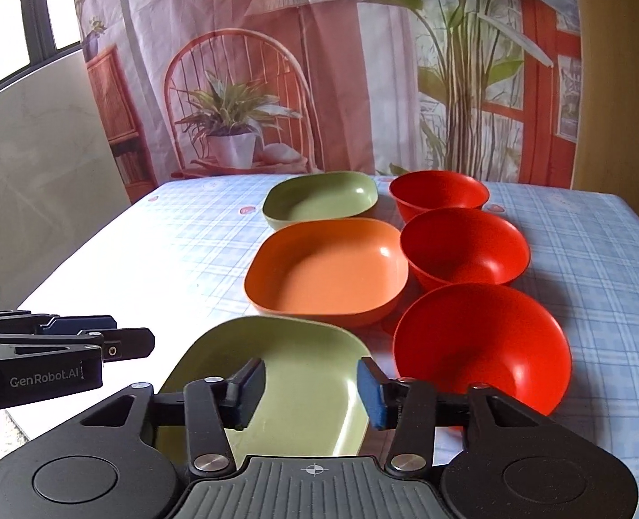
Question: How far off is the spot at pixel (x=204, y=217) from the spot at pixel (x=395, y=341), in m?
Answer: 0.395 metres

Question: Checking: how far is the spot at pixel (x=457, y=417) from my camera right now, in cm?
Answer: 7.9 centimetres

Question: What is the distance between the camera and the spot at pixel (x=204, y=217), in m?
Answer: 0.499 metres

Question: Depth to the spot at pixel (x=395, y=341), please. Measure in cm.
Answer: 19.5 centimetres

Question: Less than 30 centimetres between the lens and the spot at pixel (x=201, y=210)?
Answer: no

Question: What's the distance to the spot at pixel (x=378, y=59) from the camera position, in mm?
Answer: 515 millimetres

